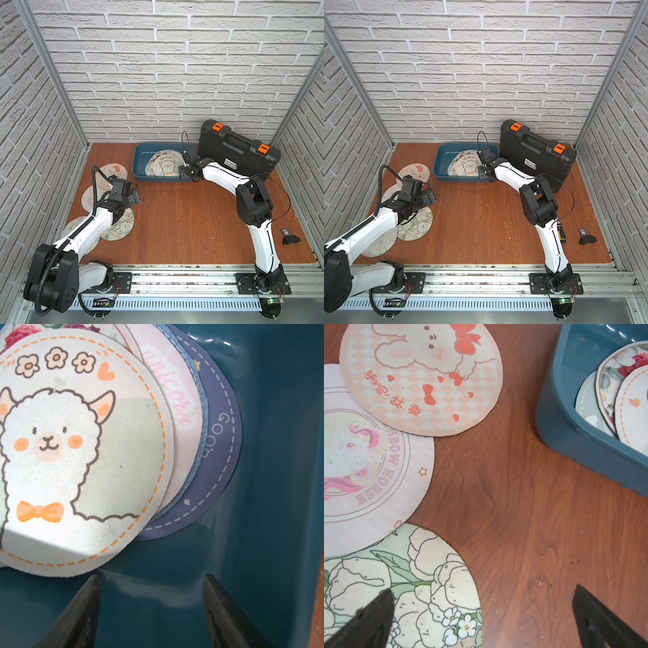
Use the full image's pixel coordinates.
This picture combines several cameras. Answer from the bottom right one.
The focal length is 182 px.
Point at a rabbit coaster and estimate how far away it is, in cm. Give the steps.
Location: (420, 375)
Endpoints: (344, 380), (502, 380)
Apparent size = 502 − 344 = 158 px
Actual size ≈ 16.9 cm
Distance = focal length × actual size ÷ apparent size = 182 × 16.9 ÷ 158 = 19.5 cm
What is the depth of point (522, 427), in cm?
21.6
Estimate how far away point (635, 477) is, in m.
0.189
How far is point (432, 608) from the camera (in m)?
0.163
